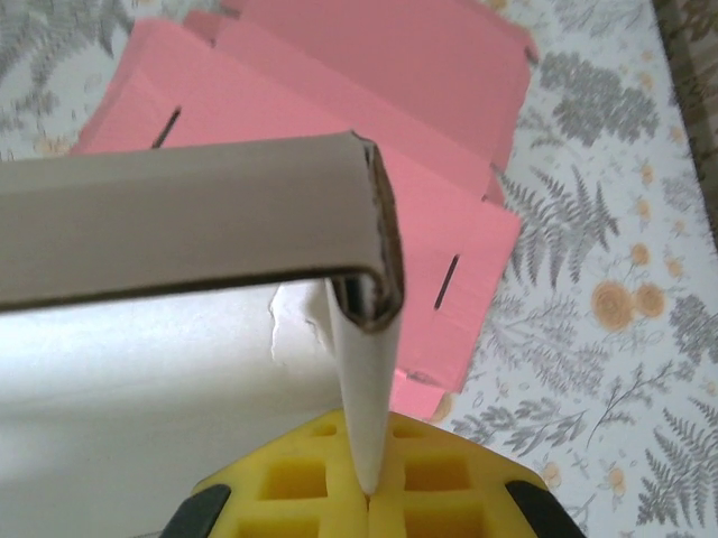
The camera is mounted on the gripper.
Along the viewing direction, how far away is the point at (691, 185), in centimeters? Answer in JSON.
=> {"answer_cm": 40.6}
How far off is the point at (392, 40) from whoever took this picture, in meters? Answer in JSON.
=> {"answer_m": 0.313}
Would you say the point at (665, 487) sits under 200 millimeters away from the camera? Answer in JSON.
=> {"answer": false}
